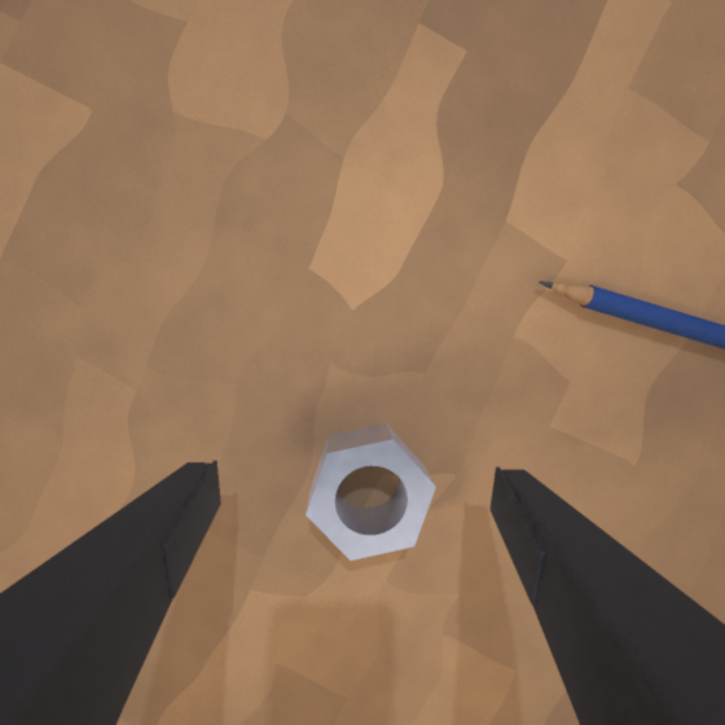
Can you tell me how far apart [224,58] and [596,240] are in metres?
0.144

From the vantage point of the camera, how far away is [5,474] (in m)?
0.156

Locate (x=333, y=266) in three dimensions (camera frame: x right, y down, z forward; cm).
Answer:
(-1.0, -3.4, 15.4)

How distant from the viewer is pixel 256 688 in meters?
0.172

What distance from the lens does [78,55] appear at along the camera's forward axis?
0.141 metres

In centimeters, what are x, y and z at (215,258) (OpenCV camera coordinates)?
(-5.2, -3.7, 15.1)

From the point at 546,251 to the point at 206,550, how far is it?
16.9 cm

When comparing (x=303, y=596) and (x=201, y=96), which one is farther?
(x=303, y=596)

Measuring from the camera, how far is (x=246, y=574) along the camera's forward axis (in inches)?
6.52

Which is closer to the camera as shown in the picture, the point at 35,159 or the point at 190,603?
the point at 35,159

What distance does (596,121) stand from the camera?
0.153 metres

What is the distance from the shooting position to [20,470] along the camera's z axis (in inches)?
6.14

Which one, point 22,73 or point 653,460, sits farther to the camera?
point 653,460

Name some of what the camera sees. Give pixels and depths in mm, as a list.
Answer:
- pen (642, 312): 154 mm
- nut (376, 521): 154 mm

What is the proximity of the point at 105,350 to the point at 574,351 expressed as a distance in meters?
0.171

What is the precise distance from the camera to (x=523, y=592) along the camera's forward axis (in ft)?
0.569

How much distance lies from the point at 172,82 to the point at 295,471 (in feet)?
0.463

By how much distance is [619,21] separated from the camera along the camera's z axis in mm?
149
